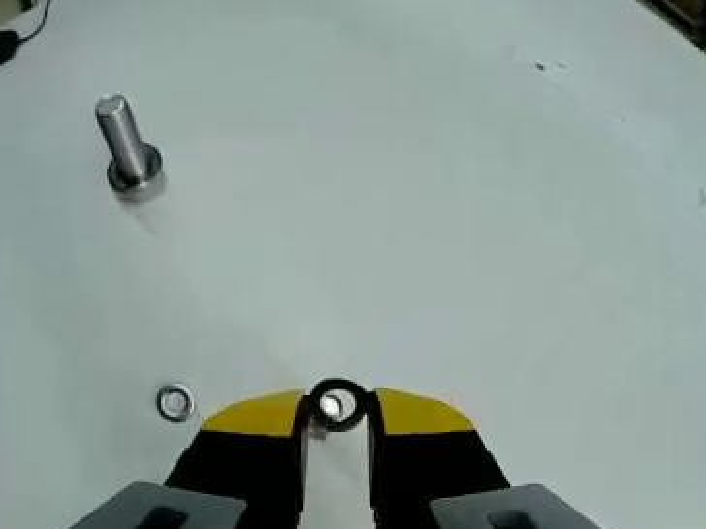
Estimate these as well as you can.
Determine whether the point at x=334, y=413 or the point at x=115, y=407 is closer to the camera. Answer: point at x=334, y=413
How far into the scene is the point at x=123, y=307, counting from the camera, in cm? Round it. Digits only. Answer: 19
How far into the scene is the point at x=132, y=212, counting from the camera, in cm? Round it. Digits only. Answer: 22
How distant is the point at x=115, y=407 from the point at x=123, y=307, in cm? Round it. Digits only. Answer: 5
